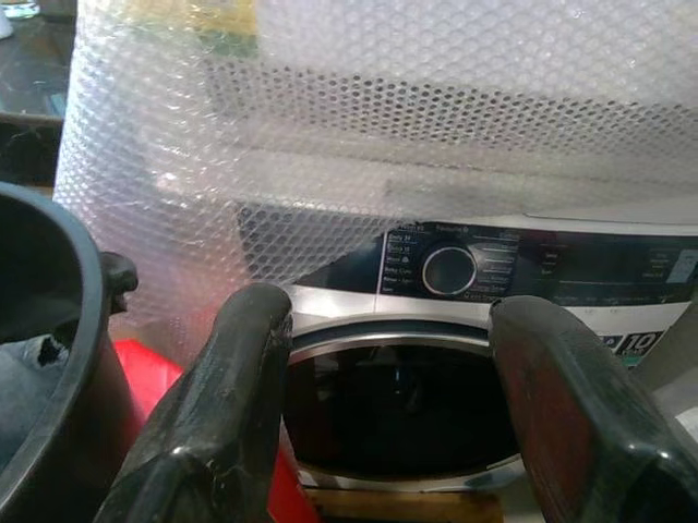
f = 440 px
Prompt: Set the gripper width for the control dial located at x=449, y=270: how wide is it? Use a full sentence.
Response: A gripper closing on the control dial located at x=449, y=270 needs an opening of about 4.9 centimetres.

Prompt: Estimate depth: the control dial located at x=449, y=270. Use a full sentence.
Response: In camera coordinates, the control dial located at x=449, y=270 has a depth of 39.8 centimetres.

